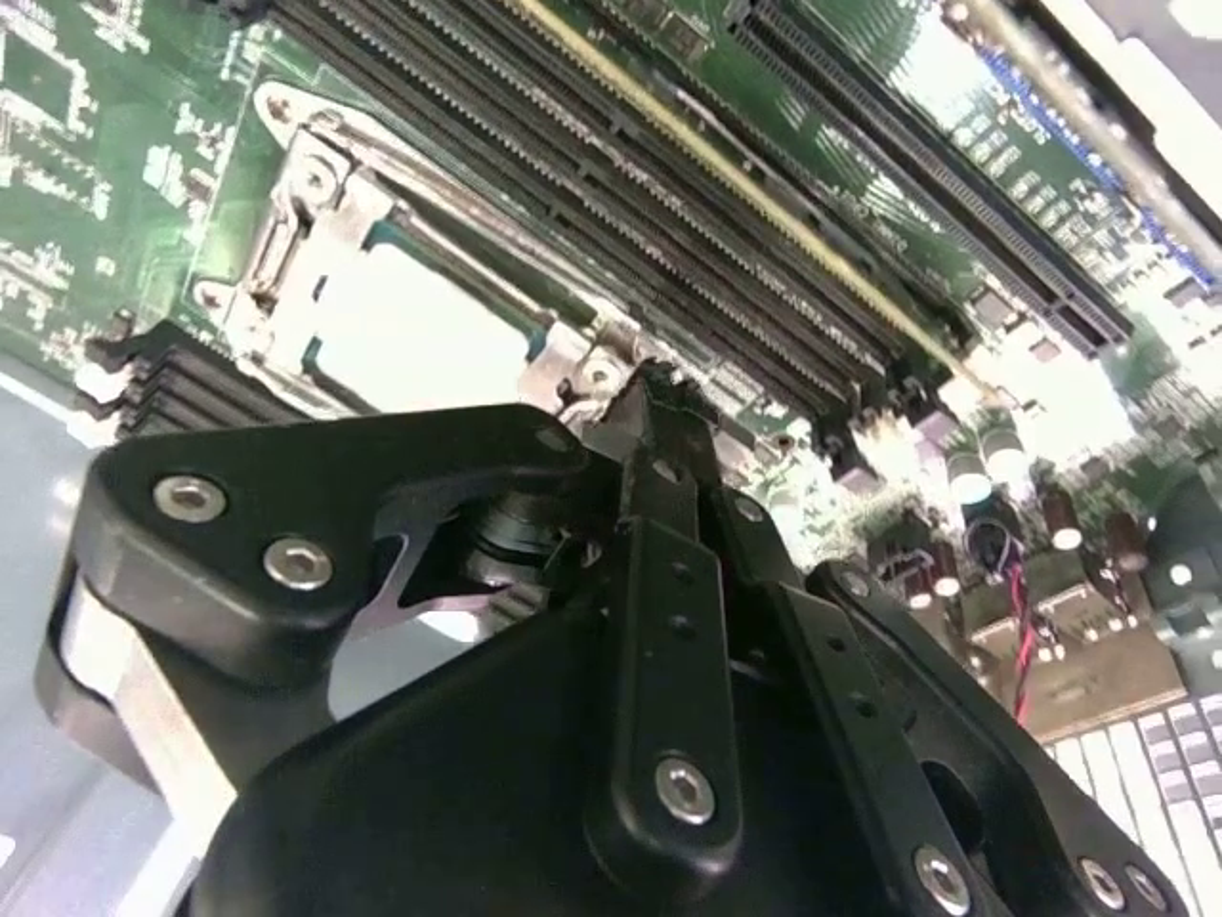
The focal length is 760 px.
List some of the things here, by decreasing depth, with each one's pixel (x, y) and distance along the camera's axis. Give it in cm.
1. red black wire: [1022, 610], 16.2 cm
2. green motherboard: [138, 167], 16.0 cm

